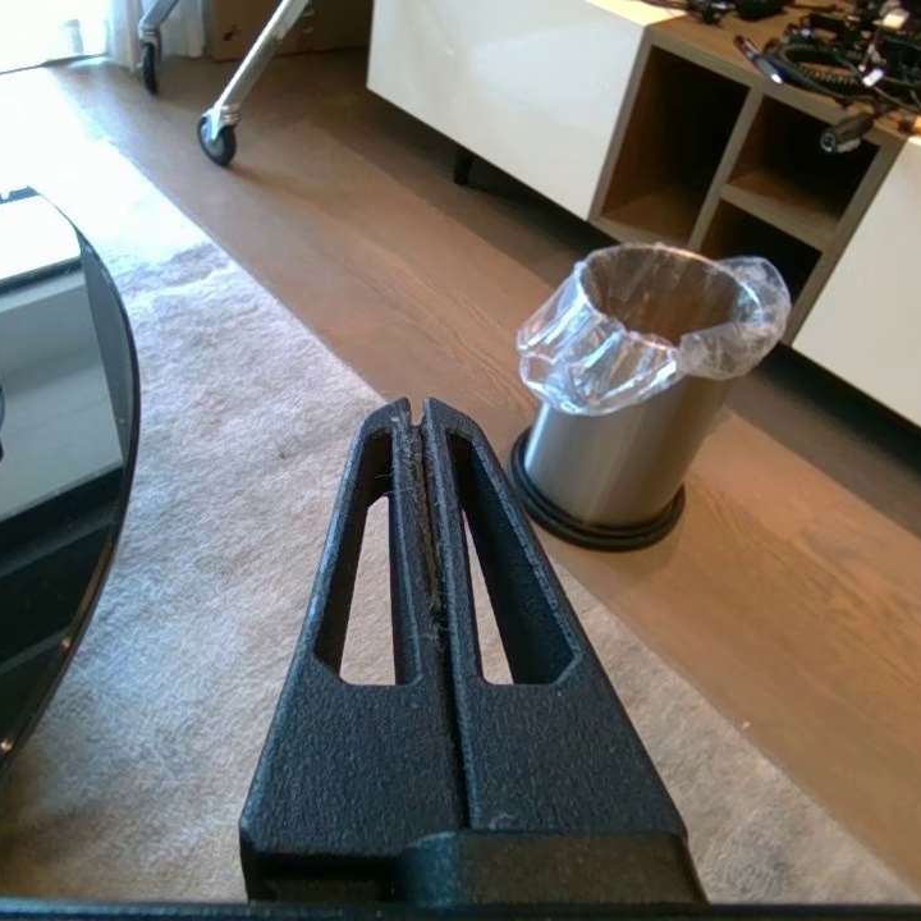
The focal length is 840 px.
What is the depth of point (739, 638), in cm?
97.1
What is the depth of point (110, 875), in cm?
76.2
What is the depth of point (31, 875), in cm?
75.7
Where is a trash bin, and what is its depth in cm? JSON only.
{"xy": [608, 369], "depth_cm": 82.8}
